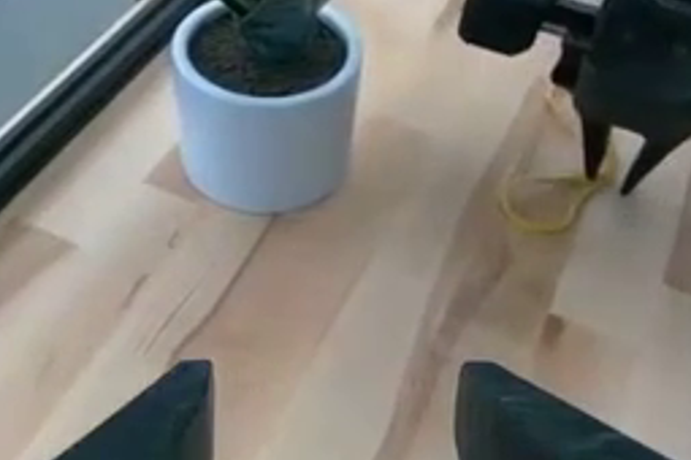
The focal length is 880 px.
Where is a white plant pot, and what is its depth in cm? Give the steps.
Position in the image: (266, 144)
Opposite edges: (181, 103), (354, 115)
Apparent size = √((354 - 181)² + (115 - 103)²) = 173 px
Real size ≈ 8.5 cm
Depth = focal length · real size / apparent size = 880 · 8.5 / 173 = 43.2 cm
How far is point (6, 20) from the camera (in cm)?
215.3
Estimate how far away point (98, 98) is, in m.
0.511
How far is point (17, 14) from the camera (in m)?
2.163
